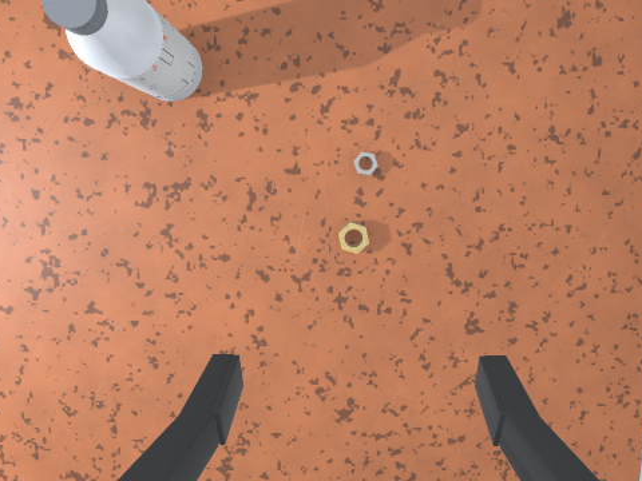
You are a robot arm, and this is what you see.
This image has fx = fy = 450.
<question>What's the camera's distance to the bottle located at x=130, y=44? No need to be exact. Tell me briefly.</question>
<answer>Roughly 298 mm from the viewpoint.</answer>
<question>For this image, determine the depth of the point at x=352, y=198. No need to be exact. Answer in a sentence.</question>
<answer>I'd estimate 419 mm.</answer>
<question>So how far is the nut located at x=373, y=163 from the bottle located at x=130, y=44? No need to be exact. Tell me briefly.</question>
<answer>approx 206 mm</answer>
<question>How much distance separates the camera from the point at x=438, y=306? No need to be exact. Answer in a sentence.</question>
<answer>It's about 428 mm away.</answer>
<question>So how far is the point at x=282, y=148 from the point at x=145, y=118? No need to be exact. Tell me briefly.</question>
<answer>Estimated: 124 mm.</answer>
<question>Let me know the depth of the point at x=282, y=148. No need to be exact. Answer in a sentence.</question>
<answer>The depth is 416 mm.</answer>
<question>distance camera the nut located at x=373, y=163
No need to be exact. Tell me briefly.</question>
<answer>404 mm from the camera.</answer>
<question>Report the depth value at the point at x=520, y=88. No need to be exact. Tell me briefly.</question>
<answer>Approximately 400 mm.</answer>
